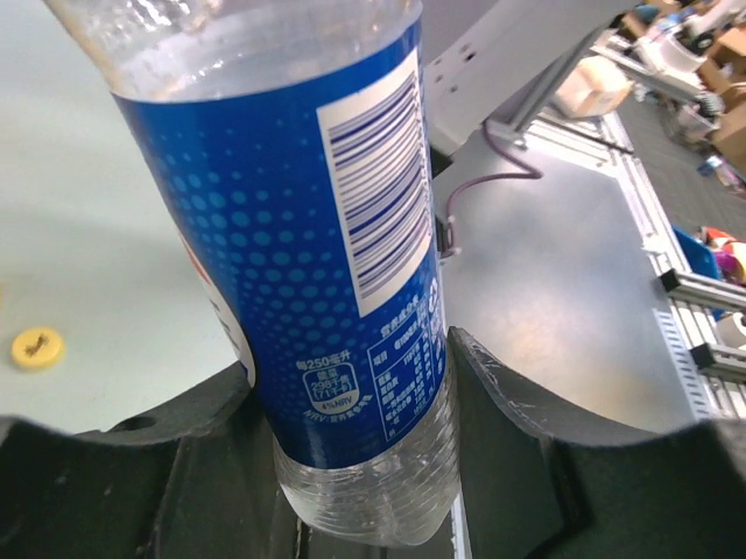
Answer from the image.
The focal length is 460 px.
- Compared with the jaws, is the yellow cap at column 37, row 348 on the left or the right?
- left
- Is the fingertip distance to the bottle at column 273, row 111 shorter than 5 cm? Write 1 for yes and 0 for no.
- 0
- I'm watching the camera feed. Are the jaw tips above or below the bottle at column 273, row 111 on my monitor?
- below
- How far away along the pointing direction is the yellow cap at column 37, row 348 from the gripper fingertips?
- ~9.1 cm
